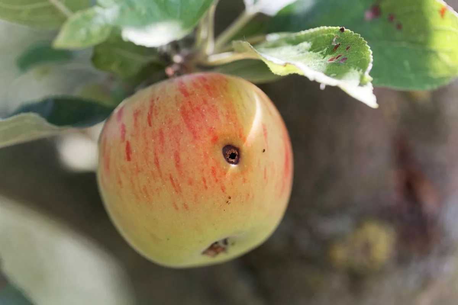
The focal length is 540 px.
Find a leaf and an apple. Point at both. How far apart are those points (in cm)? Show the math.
Leaf: at (320, 58), depth ≈ 17.3 cm
Apple: at (196, 169), depth ≈ 18.3 cm
Offset across the image ≈ 5.4 cm
Depth offset = 18.3 - 17.3 = 1.0 cm
Straight-line distance = √(offset across the image² + depth offset²) = √(5.4² + 1.0²) = 5.5 cm
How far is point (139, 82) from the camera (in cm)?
25.7
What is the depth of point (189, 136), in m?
0.184
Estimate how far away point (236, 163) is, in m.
0.188
